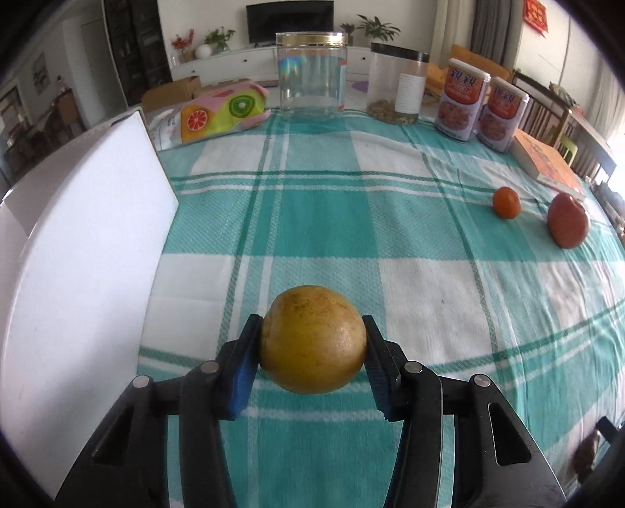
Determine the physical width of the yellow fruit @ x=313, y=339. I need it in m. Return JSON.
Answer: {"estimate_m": 0.044}
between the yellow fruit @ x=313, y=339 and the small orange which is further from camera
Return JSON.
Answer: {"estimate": "small orange"}
